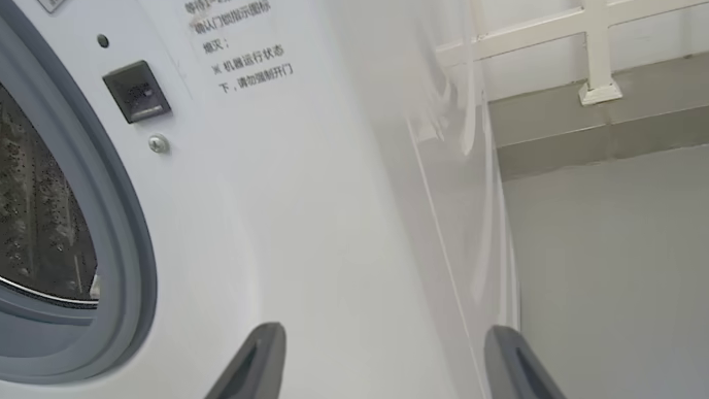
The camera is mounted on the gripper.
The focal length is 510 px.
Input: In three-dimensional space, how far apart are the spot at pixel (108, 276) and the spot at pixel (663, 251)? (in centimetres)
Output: approximately 62.9 centimetres
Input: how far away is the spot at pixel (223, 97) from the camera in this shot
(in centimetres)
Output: approximately 17.4 centimetres
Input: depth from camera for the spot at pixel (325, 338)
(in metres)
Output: approximately 0.227 metres
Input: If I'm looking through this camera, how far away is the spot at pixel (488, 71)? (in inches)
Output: approximately 35.1 inches
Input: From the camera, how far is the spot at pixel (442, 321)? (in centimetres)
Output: approximately 22.1 centimetres
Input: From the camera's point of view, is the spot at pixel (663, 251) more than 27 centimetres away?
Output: yes
